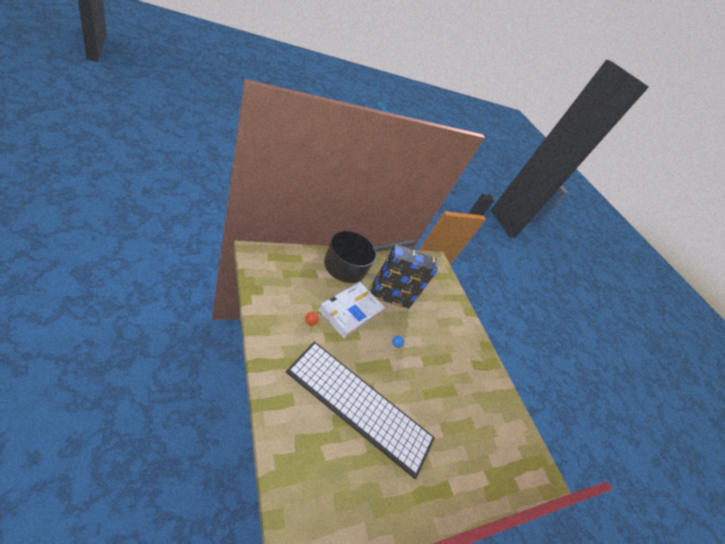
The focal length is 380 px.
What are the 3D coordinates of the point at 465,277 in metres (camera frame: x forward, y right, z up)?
(2.858, 0.773, -0.044)

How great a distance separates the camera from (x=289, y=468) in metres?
0.89

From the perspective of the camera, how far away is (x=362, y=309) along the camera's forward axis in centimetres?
123.8

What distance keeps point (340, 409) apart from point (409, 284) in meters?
0.47

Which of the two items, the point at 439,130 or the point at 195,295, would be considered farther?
the point at 195,295

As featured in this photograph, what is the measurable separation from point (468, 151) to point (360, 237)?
560 millimetres

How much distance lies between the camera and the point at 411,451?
100.0cm

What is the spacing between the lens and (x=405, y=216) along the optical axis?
1.69 metres

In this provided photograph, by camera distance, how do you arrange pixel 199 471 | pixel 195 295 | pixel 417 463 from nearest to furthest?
pixel 417 463
pixel 199 471
pixel 195 295

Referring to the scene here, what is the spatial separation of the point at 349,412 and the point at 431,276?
498 millimetres

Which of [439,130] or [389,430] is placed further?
[439,130]

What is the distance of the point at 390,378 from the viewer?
1143mm

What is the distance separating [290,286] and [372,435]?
1.714 feet

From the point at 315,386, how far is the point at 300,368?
0.217 feet

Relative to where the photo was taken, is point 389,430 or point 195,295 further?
point 195,295

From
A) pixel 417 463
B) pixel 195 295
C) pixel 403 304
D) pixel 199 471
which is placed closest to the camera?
pixel 417 463

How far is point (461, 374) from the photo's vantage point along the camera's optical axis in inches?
49.19

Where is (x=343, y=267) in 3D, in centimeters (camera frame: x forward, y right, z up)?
(128.0, -6.6, 1.7)

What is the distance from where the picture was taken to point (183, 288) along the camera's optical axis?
1.96 metres

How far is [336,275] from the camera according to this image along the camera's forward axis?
1316mm

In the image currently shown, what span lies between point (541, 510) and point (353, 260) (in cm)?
91.9

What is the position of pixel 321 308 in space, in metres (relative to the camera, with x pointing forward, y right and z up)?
(1.206, -0.131, -0.116)

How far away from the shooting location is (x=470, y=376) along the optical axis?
125.8 centimetres
